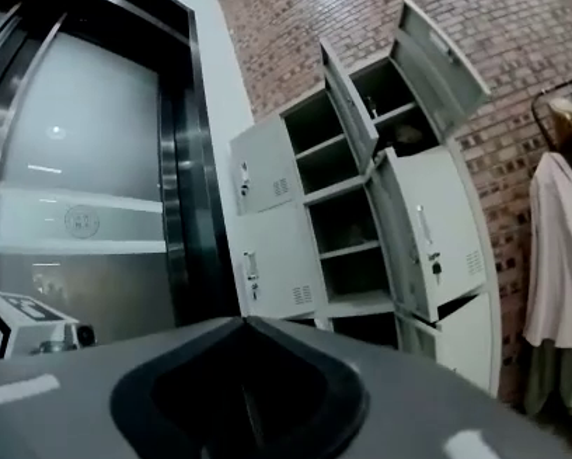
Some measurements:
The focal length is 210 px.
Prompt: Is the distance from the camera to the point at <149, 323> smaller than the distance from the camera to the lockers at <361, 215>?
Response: Yes

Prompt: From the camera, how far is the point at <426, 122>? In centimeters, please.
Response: Estimated at 77.1 cm.

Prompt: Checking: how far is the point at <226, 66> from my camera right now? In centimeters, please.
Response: 141.0 cm.

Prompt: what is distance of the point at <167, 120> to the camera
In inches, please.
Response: The camera is 39.7 in from the point at <167, 120>.

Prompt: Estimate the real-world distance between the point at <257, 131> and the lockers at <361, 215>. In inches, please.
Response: It comes to 25.3 in.

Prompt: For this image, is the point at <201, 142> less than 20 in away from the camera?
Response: No

